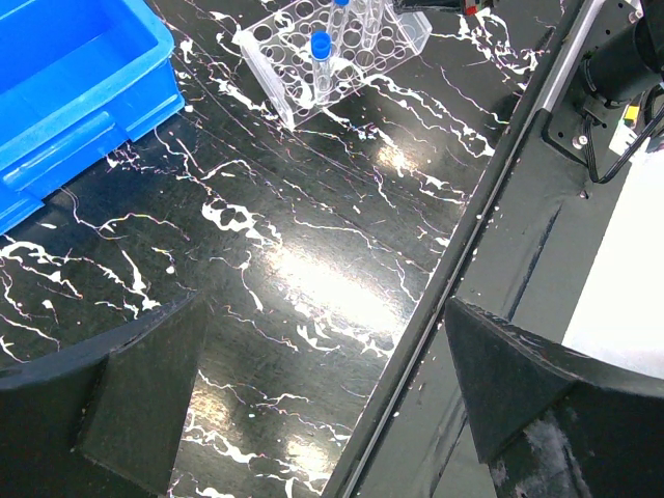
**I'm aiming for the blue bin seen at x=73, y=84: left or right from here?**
left

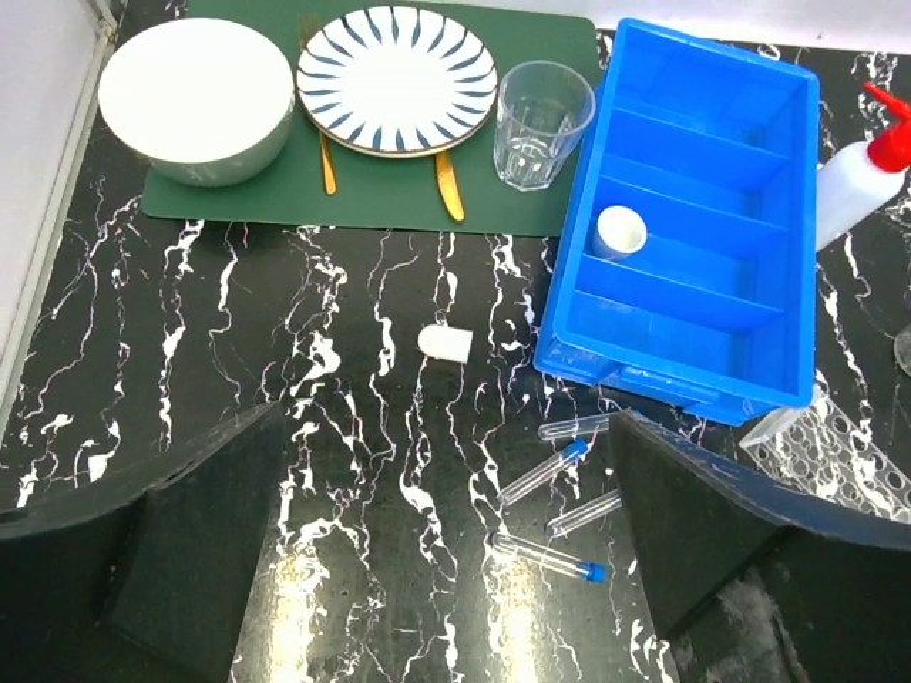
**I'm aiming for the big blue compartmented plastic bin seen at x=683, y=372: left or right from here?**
right

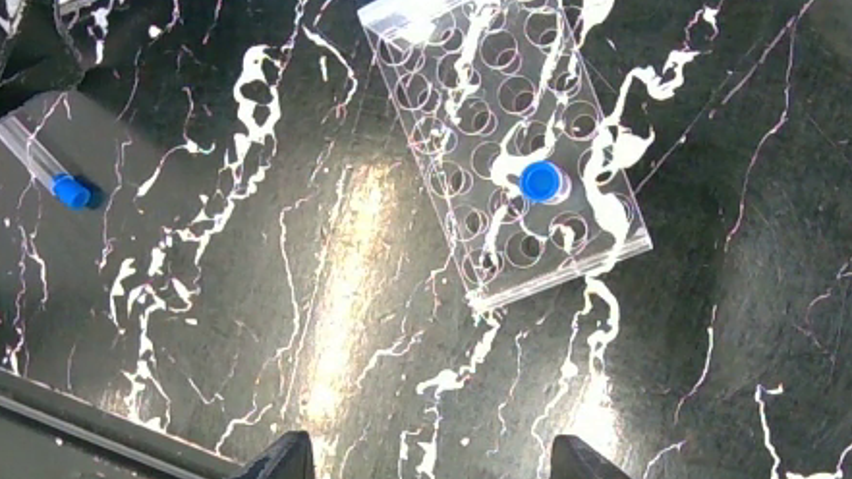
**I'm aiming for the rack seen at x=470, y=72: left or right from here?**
right

